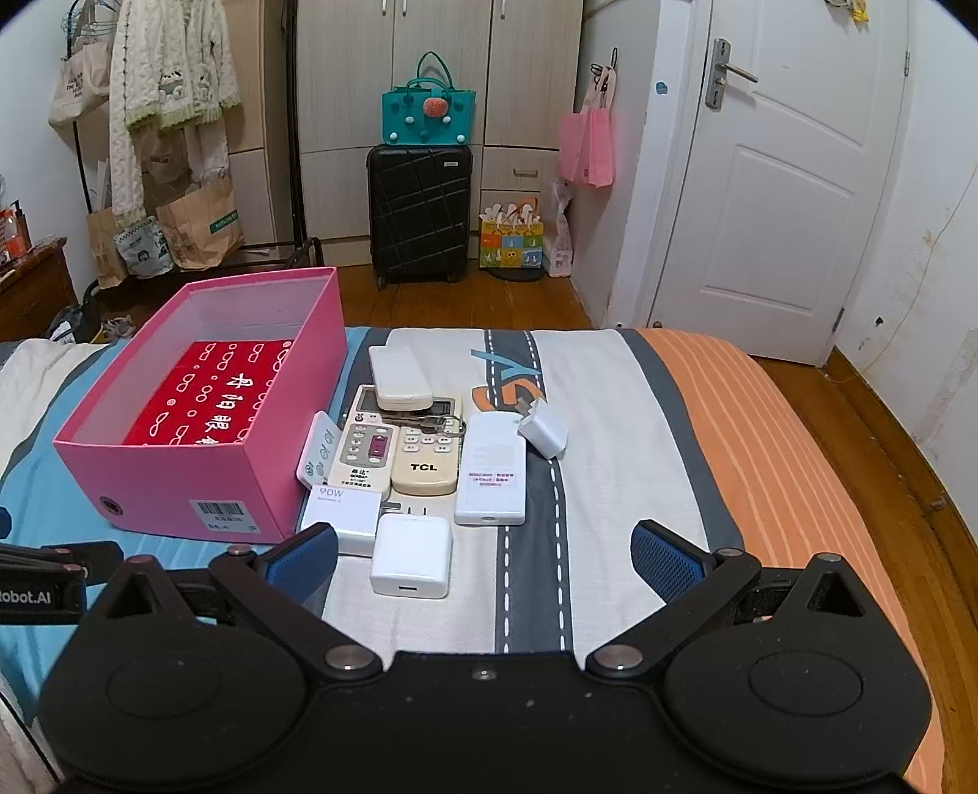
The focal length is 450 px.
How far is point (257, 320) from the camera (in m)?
0.480
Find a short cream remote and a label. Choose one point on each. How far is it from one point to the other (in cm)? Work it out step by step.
Short cream remote: at (426, 458), depth ≈ 38.6 cm
Label: at (222, 517), depth ≈ 29.5 cm
Difference in the image plane ≈ 15.2 cm
Depth difference = 38.6 - 29.5 = 9.1 cm
Distance = √(difference in the image plane² + depth difference²) = √(15.2² + 9.1²) = 17.7 cm
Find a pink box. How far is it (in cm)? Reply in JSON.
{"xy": [144, 489], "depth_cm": 27.3}
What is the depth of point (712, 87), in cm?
86.5
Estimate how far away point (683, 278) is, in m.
1.298
